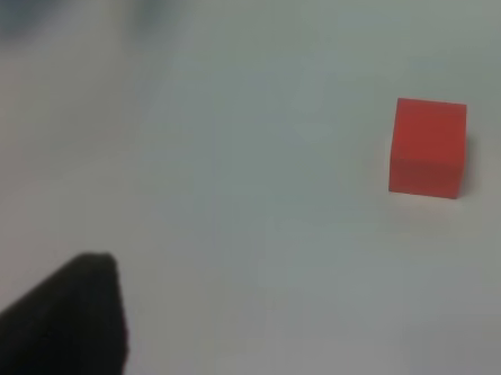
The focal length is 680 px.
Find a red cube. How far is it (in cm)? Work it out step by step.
Pixel: (428, 148)
Edges: (424, 194), (434, 102)
Apparent size = √((434 − 424)² + (194 − 102)²) = 93 px
True size ≈ 5.4 cm
Distance from the camera = focal length × true size / apparent size = 680 × 5.4 / 93 = 39.5 cm
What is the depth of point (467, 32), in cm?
48.3
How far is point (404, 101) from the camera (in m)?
0.392
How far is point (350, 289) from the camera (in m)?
0.363
